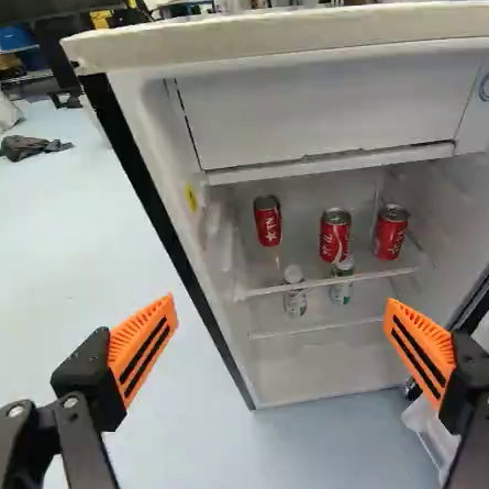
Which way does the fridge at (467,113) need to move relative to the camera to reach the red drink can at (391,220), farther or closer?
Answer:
farther
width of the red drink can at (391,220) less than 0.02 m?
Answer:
no
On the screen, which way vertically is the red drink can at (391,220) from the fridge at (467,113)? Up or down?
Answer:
down
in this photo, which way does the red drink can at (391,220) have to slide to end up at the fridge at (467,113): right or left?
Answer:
right
